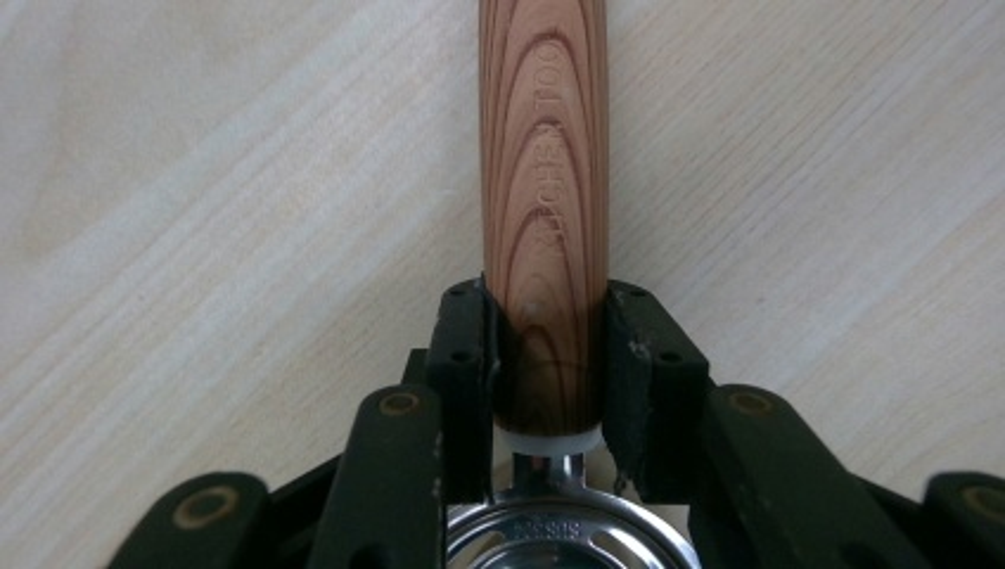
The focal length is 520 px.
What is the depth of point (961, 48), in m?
0.108
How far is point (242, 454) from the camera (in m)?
0.115
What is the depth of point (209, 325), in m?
0.110
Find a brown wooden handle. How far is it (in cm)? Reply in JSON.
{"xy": [541, 34], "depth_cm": 7.8}
